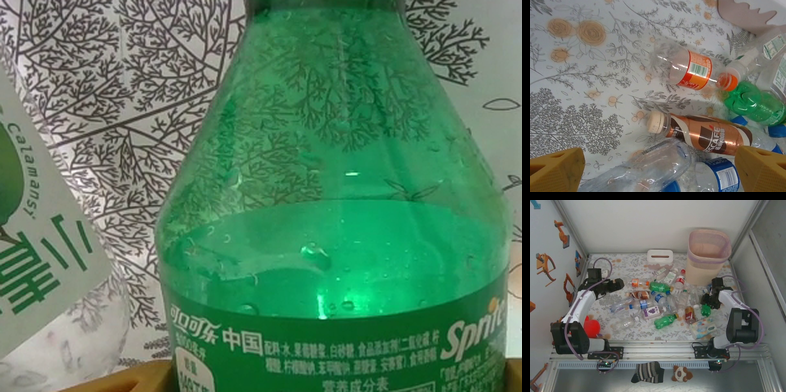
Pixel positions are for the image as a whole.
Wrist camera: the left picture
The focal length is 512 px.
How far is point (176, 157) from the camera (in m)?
0.125
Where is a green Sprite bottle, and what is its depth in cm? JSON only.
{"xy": [337, 240], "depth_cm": 6.6}
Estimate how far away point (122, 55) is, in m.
0.120
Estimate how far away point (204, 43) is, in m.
0.118
